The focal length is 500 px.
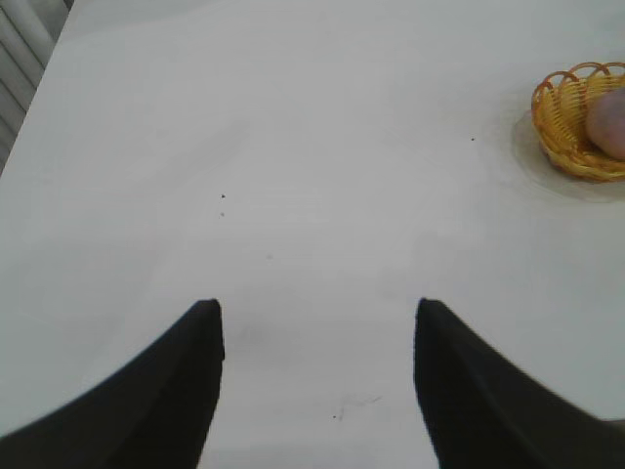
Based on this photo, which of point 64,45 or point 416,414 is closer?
point 416,414

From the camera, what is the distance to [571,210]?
0.416 meters

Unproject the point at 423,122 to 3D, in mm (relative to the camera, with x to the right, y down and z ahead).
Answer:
(99, -95, 481)

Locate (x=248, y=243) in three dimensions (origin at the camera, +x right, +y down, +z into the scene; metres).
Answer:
(-0.057, 0.018, 0.409)

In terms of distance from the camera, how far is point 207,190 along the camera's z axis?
44.3 centimetres

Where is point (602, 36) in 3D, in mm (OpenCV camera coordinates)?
(304, -199, 547)

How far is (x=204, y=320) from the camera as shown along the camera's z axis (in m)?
0.105

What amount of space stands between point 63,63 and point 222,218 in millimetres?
286

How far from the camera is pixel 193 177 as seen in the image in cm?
45.2

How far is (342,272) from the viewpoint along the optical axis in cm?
39.1

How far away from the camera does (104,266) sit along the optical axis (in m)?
0.401

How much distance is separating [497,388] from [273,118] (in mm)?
434

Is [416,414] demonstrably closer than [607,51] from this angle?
Yes

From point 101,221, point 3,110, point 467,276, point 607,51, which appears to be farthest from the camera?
point 3,110

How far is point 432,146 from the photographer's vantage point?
464 millimetres

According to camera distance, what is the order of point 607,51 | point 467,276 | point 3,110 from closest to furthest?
1. point 467,276
2. point 607,51
3. point 3,110

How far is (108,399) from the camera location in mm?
78

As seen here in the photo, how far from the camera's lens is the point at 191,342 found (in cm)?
9.7

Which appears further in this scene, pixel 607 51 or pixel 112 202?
pixel 607 51

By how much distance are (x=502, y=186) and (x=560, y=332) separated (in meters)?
0.134

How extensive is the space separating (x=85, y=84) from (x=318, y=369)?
390 millimetres

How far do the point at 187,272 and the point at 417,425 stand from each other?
202 millimetres

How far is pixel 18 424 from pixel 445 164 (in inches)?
14.92
